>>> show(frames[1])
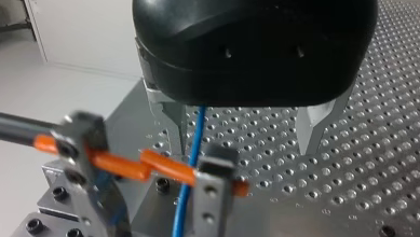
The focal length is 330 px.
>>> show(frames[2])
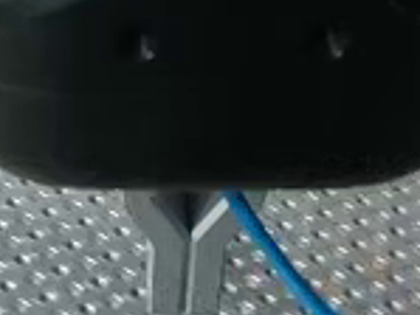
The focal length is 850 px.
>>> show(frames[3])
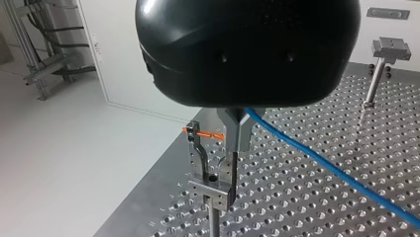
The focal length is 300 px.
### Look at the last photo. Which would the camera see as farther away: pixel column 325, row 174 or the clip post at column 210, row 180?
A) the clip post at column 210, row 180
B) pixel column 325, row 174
B

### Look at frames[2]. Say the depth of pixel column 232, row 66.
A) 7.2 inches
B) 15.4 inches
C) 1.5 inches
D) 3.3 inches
D

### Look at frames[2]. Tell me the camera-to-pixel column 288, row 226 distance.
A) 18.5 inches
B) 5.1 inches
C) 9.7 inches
A

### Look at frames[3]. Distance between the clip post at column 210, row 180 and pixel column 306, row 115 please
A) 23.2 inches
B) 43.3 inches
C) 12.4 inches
C

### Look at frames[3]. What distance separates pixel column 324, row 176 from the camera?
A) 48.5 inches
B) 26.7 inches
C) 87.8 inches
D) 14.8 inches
D

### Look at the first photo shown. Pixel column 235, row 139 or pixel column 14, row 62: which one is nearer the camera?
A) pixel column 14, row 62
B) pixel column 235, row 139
B

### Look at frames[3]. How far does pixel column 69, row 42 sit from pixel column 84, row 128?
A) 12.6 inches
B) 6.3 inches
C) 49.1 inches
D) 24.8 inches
D

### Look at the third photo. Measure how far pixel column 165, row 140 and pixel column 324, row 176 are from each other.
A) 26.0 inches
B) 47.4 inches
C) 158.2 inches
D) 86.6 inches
B

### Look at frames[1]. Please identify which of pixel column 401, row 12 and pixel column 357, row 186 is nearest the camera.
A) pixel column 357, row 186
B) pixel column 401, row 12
A

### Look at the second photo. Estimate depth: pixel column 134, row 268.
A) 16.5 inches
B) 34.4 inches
A

